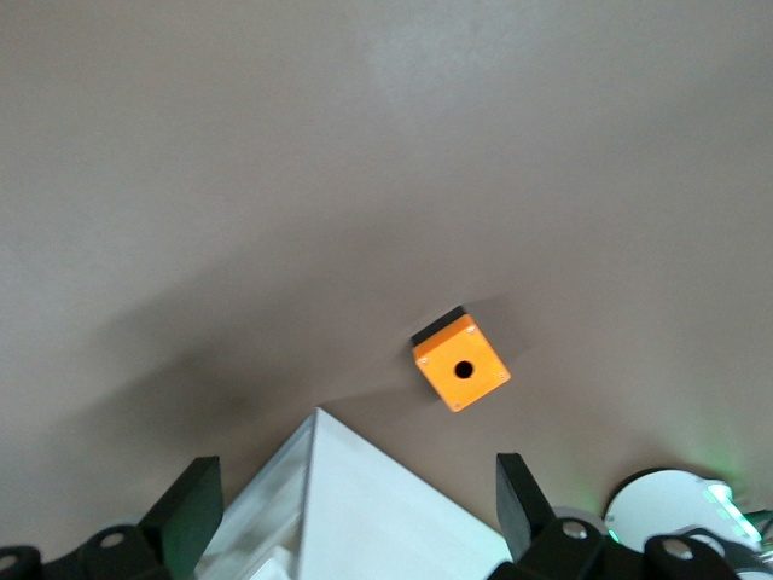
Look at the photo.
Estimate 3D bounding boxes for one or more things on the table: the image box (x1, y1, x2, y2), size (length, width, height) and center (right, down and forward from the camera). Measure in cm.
1. orange box: [412, 307, 511, 412], [8.3, 7.5, 6.1], [7.8, 7.1, 51.8] cm

